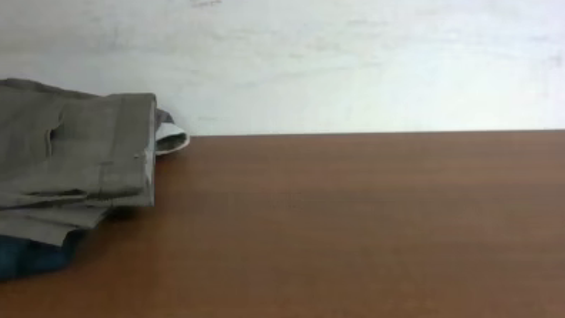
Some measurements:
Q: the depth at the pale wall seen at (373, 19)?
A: about 23.0 inches
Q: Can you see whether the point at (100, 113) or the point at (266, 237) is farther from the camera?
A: the point at (100, 113)
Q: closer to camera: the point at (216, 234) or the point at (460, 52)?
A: the point at (216, 234)
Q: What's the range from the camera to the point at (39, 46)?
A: about 22.2 inches
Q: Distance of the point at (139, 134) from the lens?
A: about 18.5 inches
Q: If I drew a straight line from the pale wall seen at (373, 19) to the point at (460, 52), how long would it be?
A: about 4.9 inches
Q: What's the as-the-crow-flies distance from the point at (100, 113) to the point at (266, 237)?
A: about 9.5 inches
